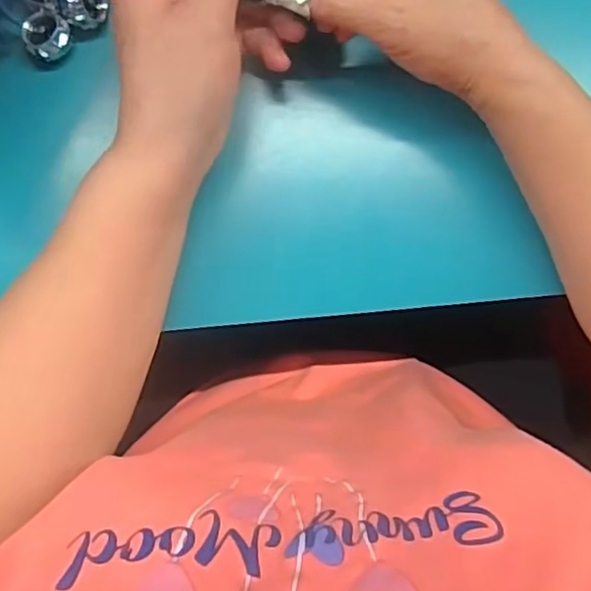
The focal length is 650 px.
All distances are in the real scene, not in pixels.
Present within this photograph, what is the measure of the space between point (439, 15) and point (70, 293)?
8.07 inches

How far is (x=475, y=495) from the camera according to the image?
0.786 feet

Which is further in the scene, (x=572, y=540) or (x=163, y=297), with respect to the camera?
(x=163, y=297)

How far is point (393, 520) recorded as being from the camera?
0.236m

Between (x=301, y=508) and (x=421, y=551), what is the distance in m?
0.053

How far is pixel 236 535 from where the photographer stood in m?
0.233

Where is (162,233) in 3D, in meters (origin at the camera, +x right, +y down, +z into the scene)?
(-0.061, -0.029, 0.301)

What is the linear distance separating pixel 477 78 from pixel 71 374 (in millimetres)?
227

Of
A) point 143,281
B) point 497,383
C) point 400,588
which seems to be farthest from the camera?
point 497,383

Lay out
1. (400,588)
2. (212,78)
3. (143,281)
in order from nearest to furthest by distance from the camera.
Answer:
(400,588)
(212,78)
(143,281)

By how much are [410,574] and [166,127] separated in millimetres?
196

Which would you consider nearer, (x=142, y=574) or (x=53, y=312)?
(x=142, y=574)

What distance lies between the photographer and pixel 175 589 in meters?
0.213

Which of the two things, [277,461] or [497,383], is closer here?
[277,461]

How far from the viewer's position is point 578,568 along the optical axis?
0.213 metres

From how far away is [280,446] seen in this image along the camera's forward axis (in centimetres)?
31.2

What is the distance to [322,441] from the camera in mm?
315

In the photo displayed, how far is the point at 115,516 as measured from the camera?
242 millimetres

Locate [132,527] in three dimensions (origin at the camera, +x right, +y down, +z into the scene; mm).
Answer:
(-56, 80, 236)

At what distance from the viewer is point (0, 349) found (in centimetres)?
28.8

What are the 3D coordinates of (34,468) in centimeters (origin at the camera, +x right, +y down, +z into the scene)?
(-11.1, 7.3, 28.8)

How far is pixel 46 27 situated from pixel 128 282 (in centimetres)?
14.8

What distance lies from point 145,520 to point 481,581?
115 mm
